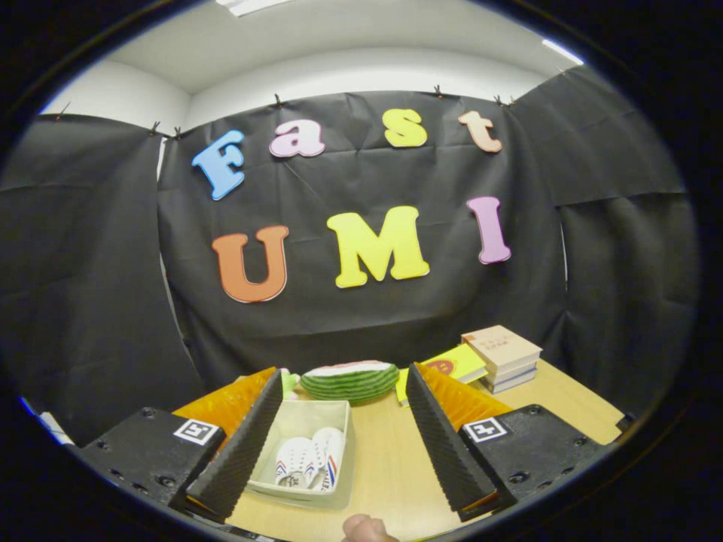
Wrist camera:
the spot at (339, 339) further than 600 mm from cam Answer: Yep.
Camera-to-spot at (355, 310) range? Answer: Approx. 858 mm.
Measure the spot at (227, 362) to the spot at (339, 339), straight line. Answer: Approx. 515 mm.
